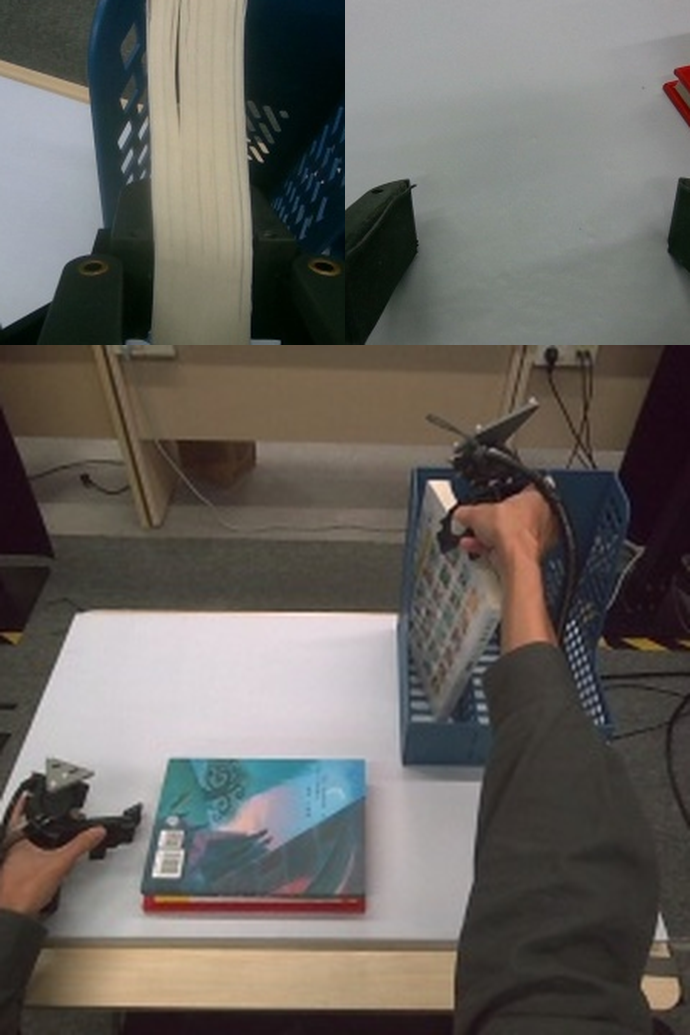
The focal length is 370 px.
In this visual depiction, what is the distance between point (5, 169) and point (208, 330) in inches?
13.94

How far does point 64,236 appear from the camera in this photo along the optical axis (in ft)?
1.14

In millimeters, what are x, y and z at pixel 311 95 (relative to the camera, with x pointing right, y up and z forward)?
(78, 43, 210)

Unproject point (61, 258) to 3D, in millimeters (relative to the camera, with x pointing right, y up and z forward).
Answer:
(-106, -82, 341)

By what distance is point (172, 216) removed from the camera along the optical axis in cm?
7.4

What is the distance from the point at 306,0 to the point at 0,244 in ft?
1.07

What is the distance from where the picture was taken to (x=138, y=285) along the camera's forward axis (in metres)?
0.08

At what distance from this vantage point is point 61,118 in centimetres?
39.1

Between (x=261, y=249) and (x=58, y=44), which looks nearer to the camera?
(x=261, y=249)

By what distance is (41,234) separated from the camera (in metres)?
0.35

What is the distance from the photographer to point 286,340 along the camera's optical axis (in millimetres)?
76

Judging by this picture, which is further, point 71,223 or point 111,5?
point 71,223

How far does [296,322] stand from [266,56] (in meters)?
0.16

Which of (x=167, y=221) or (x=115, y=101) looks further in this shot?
(x=115, y=101)

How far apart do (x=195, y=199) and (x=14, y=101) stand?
38.1cm

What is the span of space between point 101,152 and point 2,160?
30.2cm

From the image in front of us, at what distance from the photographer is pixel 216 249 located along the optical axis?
2.87 inches

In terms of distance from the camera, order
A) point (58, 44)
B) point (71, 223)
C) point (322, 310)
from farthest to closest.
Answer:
point (58, 44) → point (71, 223) → point (322, 310)

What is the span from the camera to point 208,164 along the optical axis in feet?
0.25

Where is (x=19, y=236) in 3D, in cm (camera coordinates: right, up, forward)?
(-15.0, -6.3, 34.9)

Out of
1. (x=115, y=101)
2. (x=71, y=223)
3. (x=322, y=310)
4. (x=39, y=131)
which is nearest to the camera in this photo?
(x=322, y=310)

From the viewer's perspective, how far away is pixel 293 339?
0.242 feet

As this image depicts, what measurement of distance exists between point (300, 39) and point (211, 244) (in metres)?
0.14
